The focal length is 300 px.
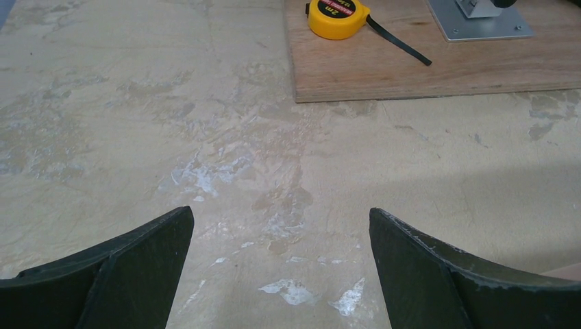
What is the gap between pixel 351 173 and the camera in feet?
0.833

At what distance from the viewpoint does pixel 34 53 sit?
1.007 ft

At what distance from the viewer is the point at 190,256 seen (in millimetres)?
217

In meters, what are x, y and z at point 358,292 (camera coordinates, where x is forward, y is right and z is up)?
(0.209, 0.046, -0.090)

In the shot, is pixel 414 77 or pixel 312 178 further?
pixel 414 77

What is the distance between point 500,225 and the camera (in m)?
0.236

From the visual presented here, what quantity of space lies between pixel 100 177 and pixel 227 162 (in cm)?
10.5

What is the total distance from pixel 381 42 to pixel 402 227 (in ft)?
0.848

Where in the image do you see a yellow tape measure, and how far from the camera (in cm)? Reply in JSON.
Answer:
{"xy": [337, 17], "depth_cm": 30.0}

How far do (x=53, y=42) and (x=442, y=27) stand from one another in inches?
16.77

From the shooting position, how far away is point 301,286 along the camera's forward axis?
0.210 metres

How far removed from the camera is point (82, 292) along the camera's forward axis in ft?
0.233

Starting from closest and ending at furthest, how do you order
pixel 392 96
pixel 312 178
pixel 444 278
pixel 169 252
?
pixel 444 278, pixel 169 252, pixel 312 178, pixel 392 96

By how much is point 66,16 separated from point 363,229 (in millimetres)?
400

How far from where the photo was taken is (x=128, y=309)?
0.297 ft

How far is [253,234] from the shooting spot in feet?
0.741

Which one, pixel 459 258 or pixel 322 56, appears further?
pixel 322 56

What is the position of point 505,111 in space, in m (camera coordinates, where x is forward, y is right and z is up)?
(0.291, 0.211, 0.054)
